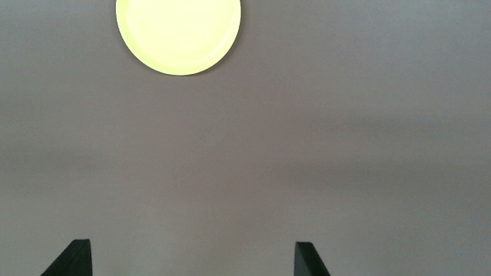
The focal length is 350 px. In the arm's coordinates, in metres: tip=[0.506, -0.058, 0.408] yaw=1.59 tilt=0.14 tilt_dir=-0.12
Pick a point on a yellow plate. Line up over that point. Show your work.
Yellow plate: at (178, 4)
Going straight down, the gripper lands at: (215, 98)
Error right in the image ≈ -0.052 m
Error up in the image ≈ 0.146 m
Image right, in the arm's axes = (cos(yaw), sin(yaw)) = (cos(1.59), sin(1.59)) = (-0.019, 1.000)
Image up, in the arm's axes = (-sin(yaw), cos(yaw)) = (-1.000, -0.019)
Move = error right * image right + error up * image up = -0.052 * (-0.019, 1.000) + 0.146 * (-1.000, -0.019) = (-0.145, -0.055) m
Target = tip + move = (0.506, -0.058) + (-0.145, -0.055) = (0.361, -0.113) m
Distance to move = sqrt((-0.145)^2 + (-0.055)^2) = 0.155 m
Lined up already (within 0.02 m)? 0.155 >= 0.02, so no
